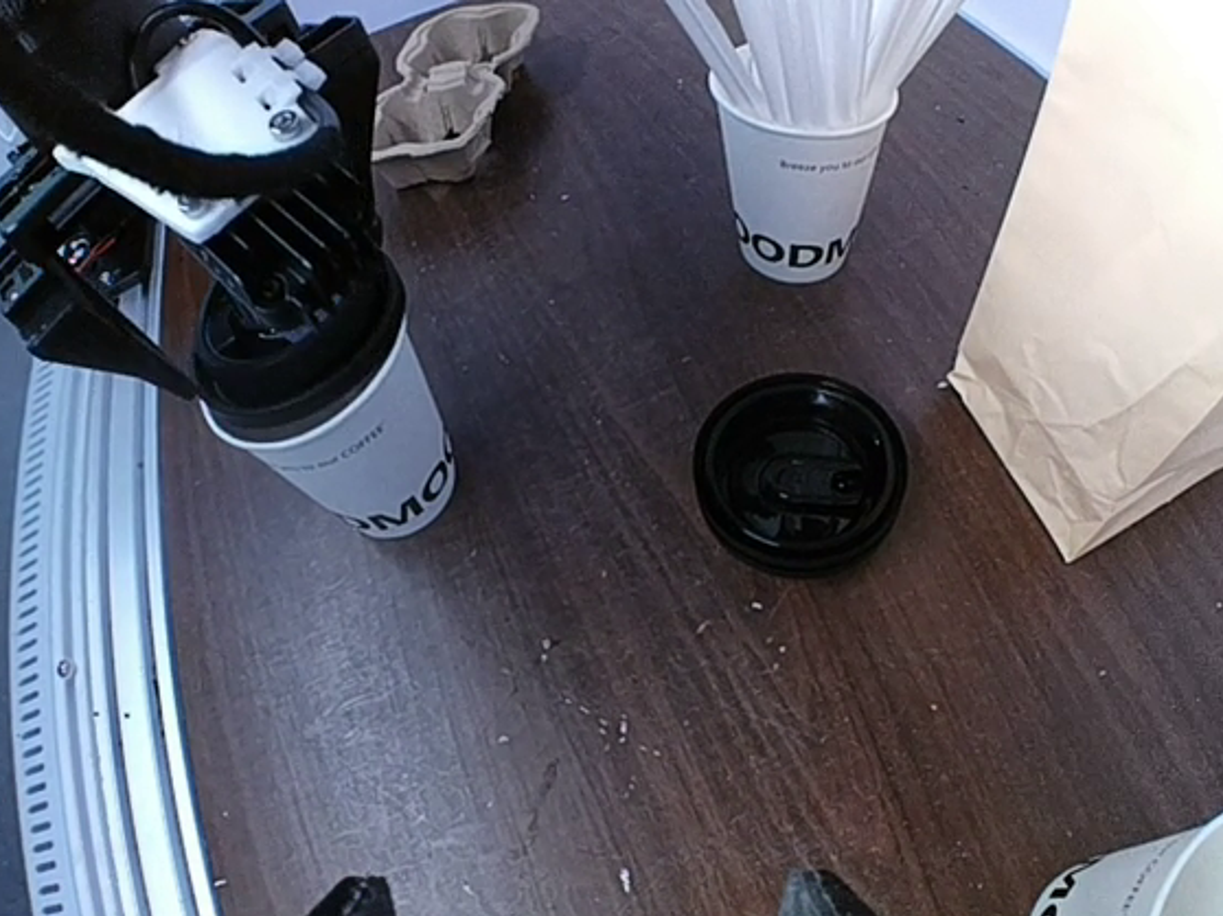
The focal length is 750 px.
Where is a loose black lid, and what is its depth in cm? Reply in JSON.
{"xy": [801, 472], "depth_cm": 30.8}
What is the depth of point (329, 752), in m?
0.307
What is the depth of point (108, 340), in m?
0.190
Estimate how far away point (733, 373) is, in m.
0.358
